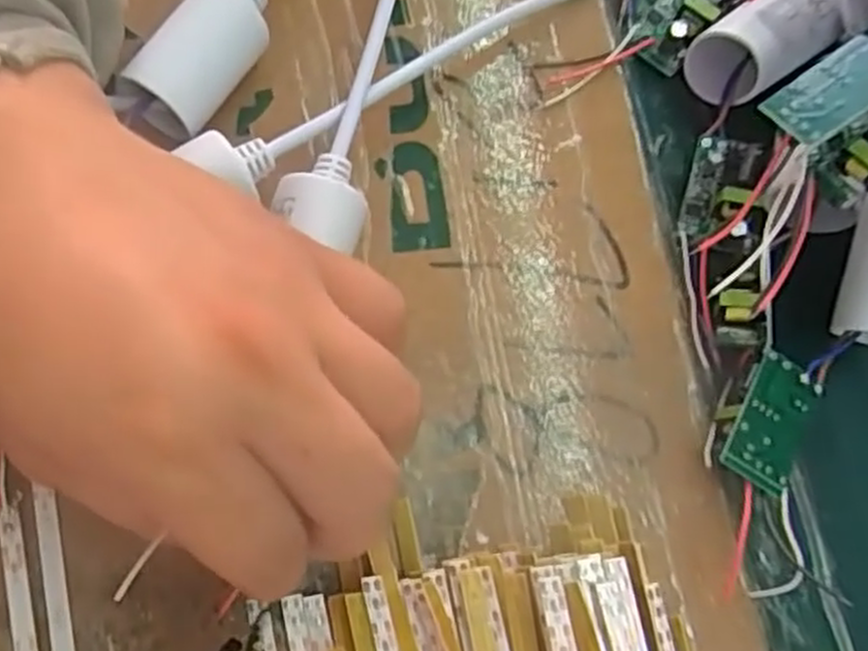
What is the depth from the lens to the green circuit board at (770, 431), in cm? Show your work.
Opposite edges: (795, 363), (747, 482)
True size parallel to the image plane ~ 3.7 cm
Apparent size = sqrt((795 - 747)**2 + (482 - 363)**2) = 128 px
Focal length ~ 770 px
Distance from the camera = focal length * true size / apparent size = 770 * 3.7 / 128 = 22.3 cm
